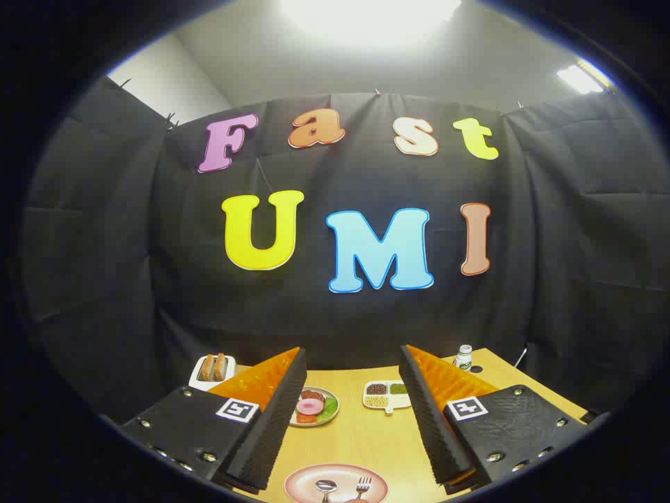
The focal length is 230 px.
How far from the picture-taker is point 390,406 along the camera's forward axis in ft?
1.640

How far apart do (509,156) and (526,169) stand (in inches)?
4.55

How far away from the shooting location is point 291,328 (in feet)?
2.545

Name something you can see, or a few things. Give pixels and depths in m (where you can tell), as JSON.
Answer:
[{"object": "small white bottle", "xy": [463, 356], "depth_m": 0.526}, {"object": "metal fork", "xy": [363, 484]}, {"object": "light wooden tabletop", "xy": [357, 436]}, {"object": "metal spoon", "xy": [326, 487]}]

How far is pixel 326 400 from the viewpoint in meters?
0.543

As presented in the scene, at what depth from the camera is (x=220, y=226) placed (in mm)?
789

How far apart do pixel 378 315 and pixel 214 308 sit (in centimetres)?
62.4

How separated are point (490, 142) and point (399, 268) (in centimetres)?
83.8

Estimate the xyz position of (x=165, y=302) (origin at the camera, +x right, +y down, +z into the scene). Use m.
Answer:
(-0.752, 0.238, 0.777)

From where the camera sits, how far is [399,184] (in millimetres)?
782

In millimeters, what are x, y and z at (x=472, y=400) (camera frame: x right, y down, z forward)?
(50, 64, 56)

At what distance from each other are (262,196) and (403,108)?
29.35 inches

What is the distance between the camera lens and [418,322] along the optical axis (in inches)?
30.39

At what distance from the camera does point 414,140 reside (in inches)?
31.17

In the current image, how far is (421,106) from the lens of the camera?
31.31 inches
